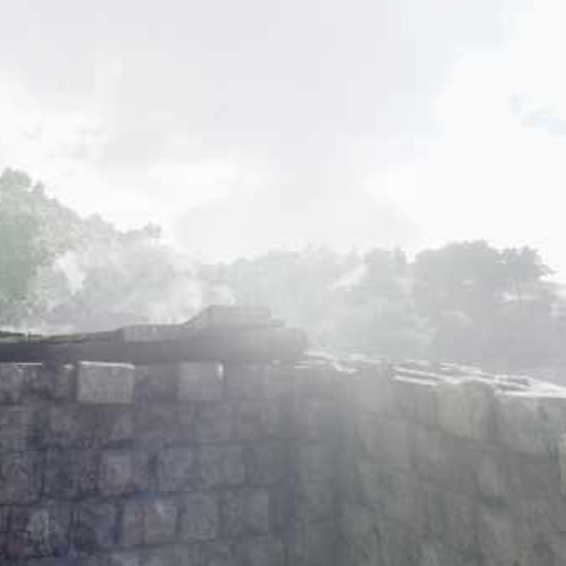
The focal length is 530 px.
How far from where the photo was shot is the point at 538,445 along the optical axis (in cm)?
395

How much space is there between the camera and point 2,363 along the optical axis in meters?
4.63

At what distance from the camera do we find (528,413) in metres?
4.01

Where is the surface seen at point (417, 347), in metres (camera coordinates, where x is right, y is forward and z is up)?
(14.37, 66.33, -6.65)

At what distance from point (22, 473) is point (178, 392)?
1.56 metres

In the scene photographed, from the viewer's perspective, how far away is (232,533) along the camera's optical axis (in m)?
5.62

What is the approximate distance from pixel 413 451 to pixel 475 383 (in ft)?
3.22

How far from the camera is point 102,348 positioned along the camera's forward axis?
5.66m

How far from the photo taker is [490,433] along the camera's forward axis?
4.31m

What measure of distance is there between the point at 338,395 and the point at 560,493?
93.8 inches

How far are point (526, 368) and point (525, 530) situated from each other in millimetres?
71837

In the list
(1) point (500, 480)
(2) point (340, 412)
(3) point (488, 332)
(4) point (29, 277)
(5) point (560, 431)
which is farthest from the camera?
(3) point (488, 332)

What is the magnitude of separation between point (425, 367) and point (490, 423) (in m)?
2.74

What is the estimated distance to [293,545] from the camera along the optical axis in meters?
5.80

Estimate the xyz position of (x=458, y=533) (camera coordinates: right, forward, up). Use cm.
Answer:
(122, 461, -180)

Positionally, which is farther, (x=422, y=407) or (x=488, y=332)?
(x=488, y=332)

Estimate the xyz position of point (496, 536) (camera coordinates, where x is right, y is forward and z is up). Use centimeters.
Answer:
(139, 432, -169)

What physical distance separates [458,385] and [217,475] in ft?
8.28

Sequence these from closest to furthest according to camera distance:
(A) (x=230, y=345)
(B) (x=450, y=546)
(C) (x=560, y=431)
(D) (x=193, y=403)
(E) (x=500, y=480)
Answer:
(C) (x=560, y=431) → (E) (x=500, y=480) → (B) (x=450, y=546) → (D) (x=193, y=403) → (A) (x=230, y=345)

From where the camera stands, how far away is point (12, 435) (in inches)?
182

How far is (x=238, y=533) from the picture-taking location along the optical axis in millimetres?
5654

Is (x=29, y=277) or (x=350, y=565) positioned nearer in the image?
(x=350, y=565)
